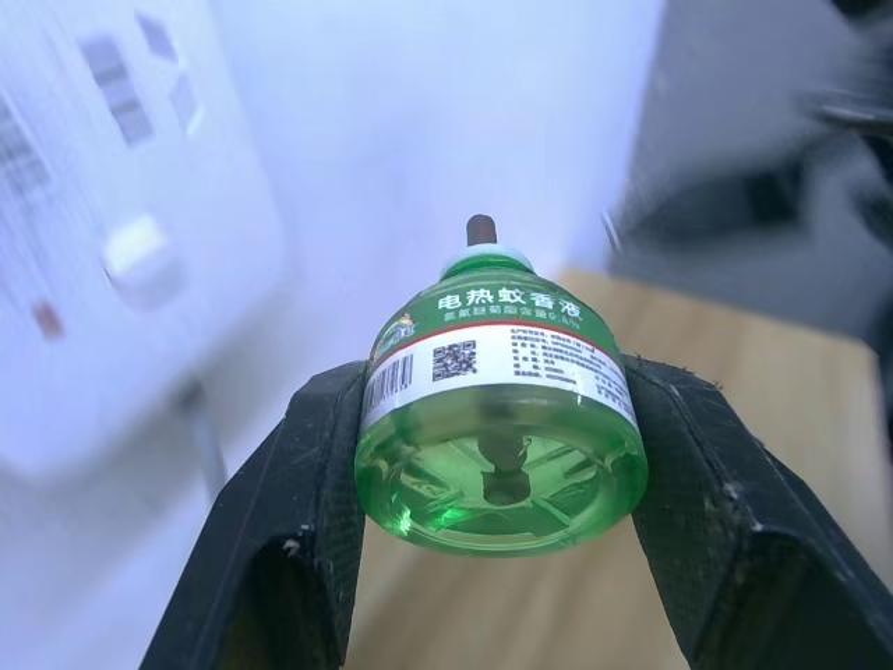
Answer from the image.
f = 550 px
Planning a pinch grasp on the green bottle located at x=500, y=447: how wide is it? Use a full sentence.
The width of the green bottle located at x=500, y=447 is 4.6 cm.
